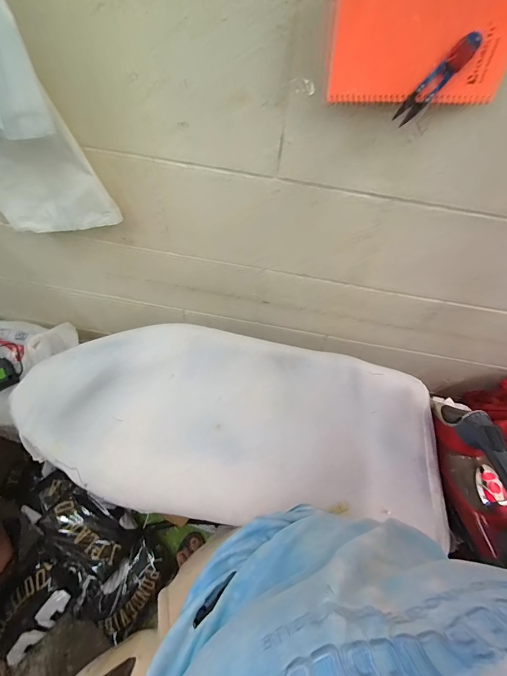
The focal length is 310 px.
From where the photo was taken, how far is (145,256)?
737mm

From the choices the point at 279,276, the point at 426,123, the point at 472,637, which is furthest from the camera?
the point at 279,276

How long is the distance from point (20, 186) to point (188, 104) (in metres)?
0.369

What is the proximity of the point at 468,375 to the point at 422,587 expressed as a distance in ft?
2.925

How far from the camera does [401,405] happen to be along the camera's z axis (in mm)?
602

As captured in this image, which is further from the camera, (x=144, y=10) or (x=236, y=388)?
(x=236, y=388)

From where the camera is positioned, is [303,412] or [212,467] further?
[303,412]

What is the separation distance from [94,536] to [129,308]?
0.701 metres

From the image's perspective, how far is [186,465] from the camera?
51.6cm

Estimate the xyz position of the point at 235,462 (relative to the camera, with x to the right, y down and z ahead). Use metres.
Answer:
(-0.030, 0.208, 0.527)

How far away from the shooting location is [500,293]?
2.147ft

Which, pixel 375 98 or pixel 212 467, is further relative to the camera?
pixel 212 467

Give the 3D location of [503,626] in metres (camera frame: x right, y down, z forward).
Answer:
(0.129, 0.149, 0.163)

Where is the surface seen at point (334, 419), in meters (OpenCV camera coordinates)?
(0.149, 0.149, 0.576)

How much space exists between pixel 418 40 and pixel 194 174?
35.7cm

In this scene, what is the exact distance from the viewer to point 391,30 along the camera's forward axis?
35.2 cm

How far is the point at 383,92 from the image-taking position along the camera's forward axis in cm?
39.5

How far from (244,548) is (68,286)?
0.834 meters

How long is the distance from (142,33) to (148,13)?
2.3 centimetres

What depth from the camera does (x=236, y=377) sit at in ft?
1.945

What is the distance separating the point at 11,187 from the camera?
1.949ft

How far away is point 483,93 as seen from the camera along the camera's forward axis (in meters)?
0.382

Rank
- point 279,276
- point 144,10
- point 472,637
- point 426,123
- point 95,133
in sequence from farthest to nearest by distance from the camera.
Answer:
point 279,276 > point 95,133 > point 426,123 > point 144,10 > point 472,637
